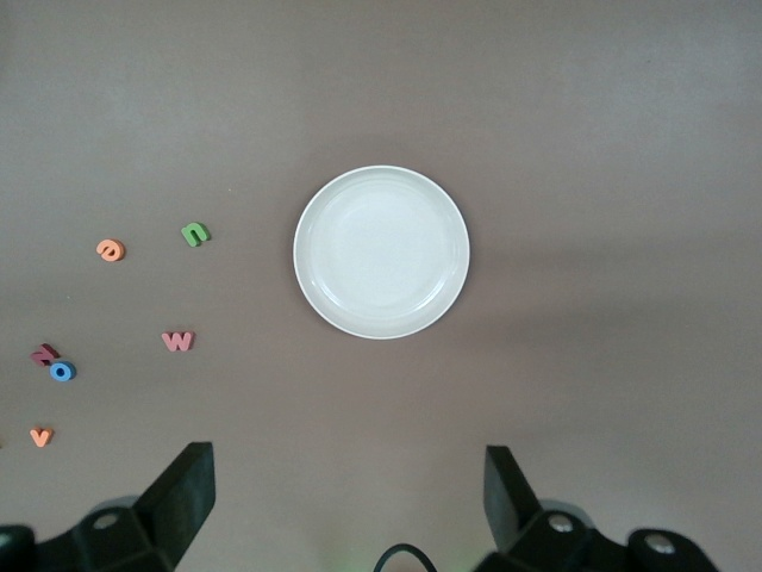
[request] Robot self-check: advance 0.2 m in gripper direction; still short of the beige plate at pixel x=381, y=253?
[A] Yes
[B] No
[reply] [A] Yes
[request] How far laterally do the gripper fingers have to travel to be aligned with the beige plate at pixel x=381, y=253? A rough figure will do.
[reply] right 0.01 m
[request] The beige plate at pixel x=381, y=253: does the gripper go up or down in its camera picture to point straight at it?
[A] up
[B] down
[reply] [A] up
